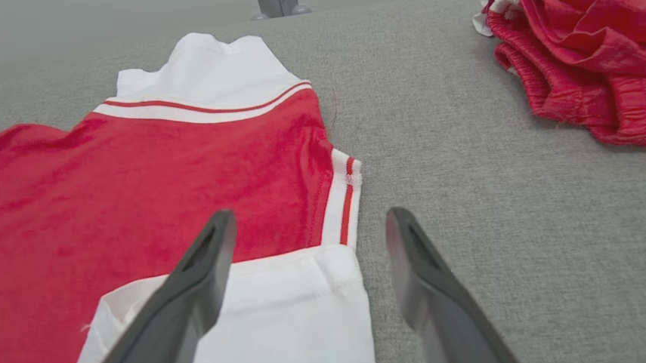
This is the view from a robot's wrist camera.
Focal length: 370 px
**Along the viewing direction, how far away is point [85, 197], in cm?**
Roughly 21.5 cm.

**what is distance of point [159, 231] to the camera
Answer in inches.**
Maybe 7.6 in.

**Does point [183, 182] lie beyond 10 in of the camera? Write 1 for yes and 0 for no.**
0

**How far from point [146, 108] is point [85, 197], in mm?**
About 70 mm apart.

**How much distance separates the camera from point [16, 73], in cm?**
It's roughly 35.7 cm from the lens.

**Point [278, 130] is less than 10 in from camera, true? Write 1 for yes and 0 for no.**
1

